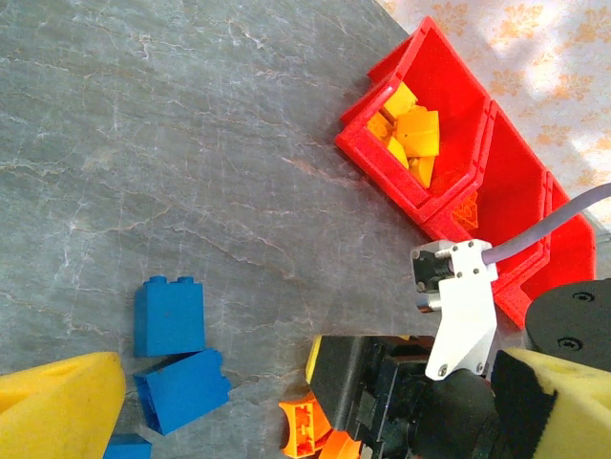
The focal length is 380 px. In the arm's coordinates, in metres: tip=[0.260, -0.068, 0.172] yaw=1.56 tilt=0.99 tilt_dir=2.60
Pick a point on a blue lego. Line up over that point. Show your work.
Blue lego: at (168, 310)
Spot straight below the gripper: (154, 371)
Error right in the picture ≈ 0.004 m
Error up in the picture ≈ 0.031 m
Picture right, in the arm's axes = (cos(yaw), sin(yaw)) = (cos(1.56), sin(1.56)) = (0.011, 1.000)
Picture up, in the arm's axes = (-sin(yaw), cos(yaw)) = (-1.000, 0.011)
Move = error right × picture right + error up × picture up = 0.004 × (0.011, 1.000) + 0.031 × (-1.000, 0.011) = (-0.031, 0.004) m
Target = tip + move = (0.260, -0.068) + (-0.031, 0.004) = (0.229, -0.064) m
Length of the move = √((-0.031)² + 0.004²) = 0.031 m
Lined up before the move (within 0.02 m)? 0.031 ≥ 0.02, so no
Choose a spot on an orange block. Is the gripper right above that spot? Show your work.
Orange block: at (308, 425)
Spot straight below the gripper: (154, 371)
Error right in the picture ≈ 0.108 m
Error up in the picture ≈ -0.035 m
Picture right, in the arm's axes = (cos(yaw), sin(yaw)) = (cos(1.56), sin(1.56)) = (0.011, 1.000)
Picture up, in the arm's axes = (-sin(yaw), cos(yaw)) = (-1.000, 0.011)
Move = error right × picture right + error up × picture up = 0.108 × (0.011, 1.000) + (-0.035) × (-1.000, 0.011) = (0.036, 0.108) m
Target = tip + move = (0.260, -0.068) + (0.036, 0.108) = (0.296, 0.040) m
Length of the move = √(0.036² + 0.108²) = 0.114 m
Lined up (within 0.02 m)? 0.114 ≥ 0.02, so no
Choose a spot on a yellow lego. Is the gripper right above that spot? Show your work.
Yellow lego: at (416, 133)
Spot straight below the gripper: (154, 371)
Error right in the picture ≈ 0.217 m
Error up in the picture ≈ 0.216 m
Picture right, in the arm's axes = (cos(yaw), sin(yaw)) = (cos(1.56), sin(1.56)) = (0.011, 1.000)
Picture up, in the arm's axes = (-sin(yaw), cos(yaw)) = (-1.000, 0.011)
Move = error right × picture right + error up × picture up = 0.217 × (0.011, 1.000) + 0.216 × (-1.000, 0.011) = (-0.214, 0.219) m
Target = tip + move = (0.260, -0.068) + (-0.214, 0.219) = (0.046, 0.151) m
Length of the move = √((-0.214)² + 0.219²) = 0.306 m
Lined up (within 0.02 m)? 0.306 ≥ 0.02, so no
